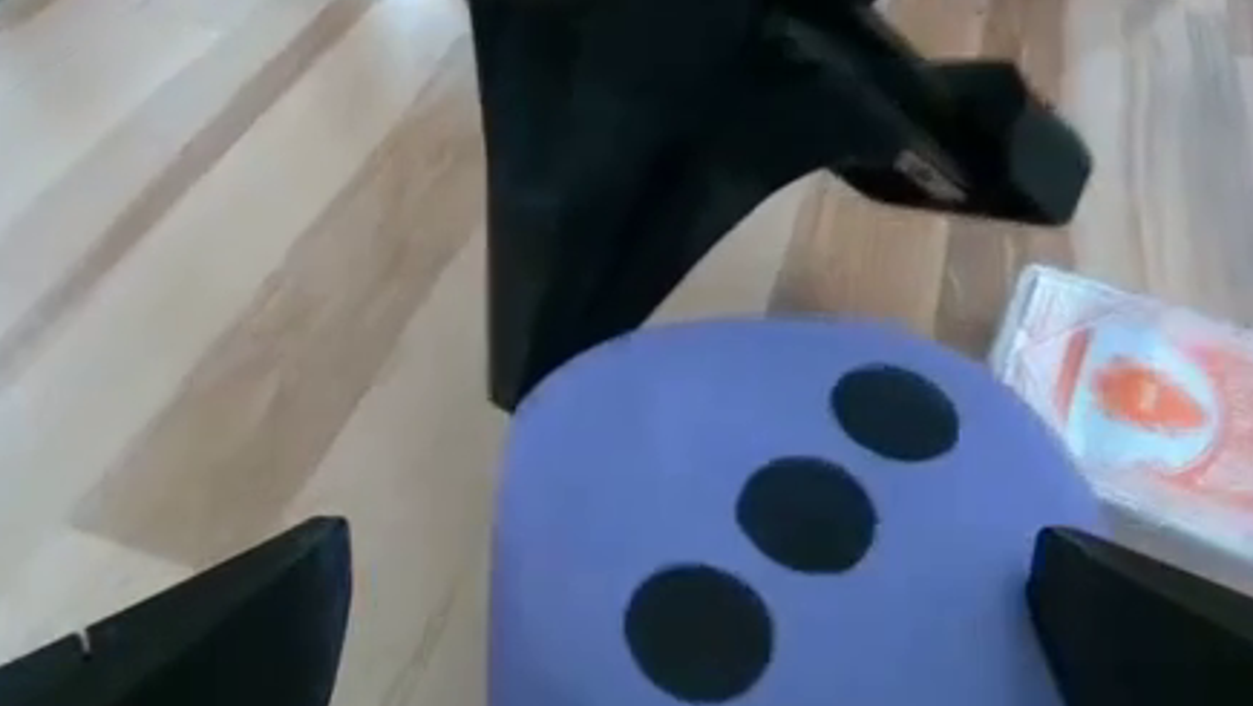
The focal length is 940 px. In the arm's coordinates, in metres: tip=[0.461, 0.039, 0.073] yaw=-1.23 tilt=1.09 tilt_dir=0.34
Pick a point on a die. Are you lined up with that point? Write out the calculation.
Die: pixel (796, 632)
Where the gripper would land if lowered straight down: (696, 574)
Offset right in the image: about 0.011 m
Offset up in the image: about -0.007 m
Image right, in the arm's axes = (cos(yaw), sin(yaw)) = (cos(-1.23), sin(-1.23)) = (0.334, -0.942)
Image up, in the arm's axes = (-sin(yaw), cos(yaw)) = (0.942, 0.334)
Move = offset right * image right + offset up * image up = 0.011 * (0.334, -0.942) + (-0.007) * (0.942, 0.334) = (-0.003, -0.013) m
New position = tip + move = (0.461, 0.039) + (-0.003, -0.013) = (0.458, 0.026) m
Length of the move = sqrt((-0.003)^2 + (-0.013)^2) = 0.013 m
Lined up (within 0.02 m)? 0.013 < 0.02, so yes
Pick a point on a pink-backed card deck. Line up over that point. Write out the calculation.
Pink-backed card deck: pixel (1228, 427)
Where the gripper would land if lowered straight down: (696, 574)
Offset right in the image: about 0.124 m
Offset up in the image: about 0.072 m
Image right, in the arm's axes = (cos(yaw), sin(yaw)) = (cos(-1.23), sin(-1.23)) = (0.334, -0.942)
Image up, in the arm's axes = (-sin(yaw), cos(yaw)) = (0.942, 0.334)
Move = offset right * image right + offset up * image up = 0.124 * (0.334, -0.942) + 0.072 * (0.942, 0.334) = (0.109, -0.093) m
New position = tip + move = (0.461, 0.039) + (0.109, -0.093) = (0.570, -0.054) m
Length of the move = sqrt(0.109^2 + (-0.093)^2) = 0.143 m
Lined up before the move (within 0.02 m)? 0.143 >= 0.02, so no
